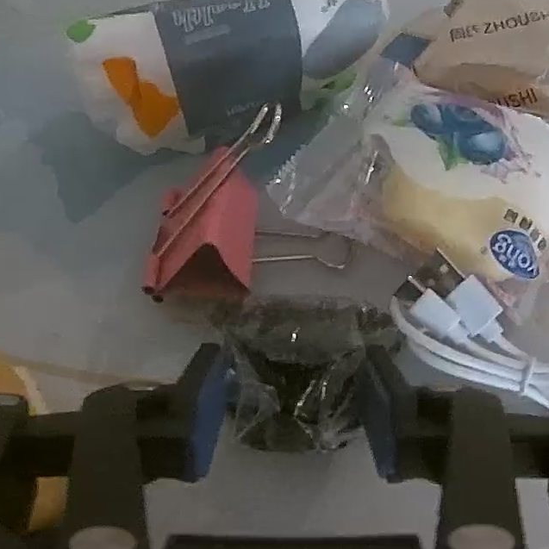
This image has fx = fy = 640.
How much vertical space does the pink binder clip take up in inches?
1.1
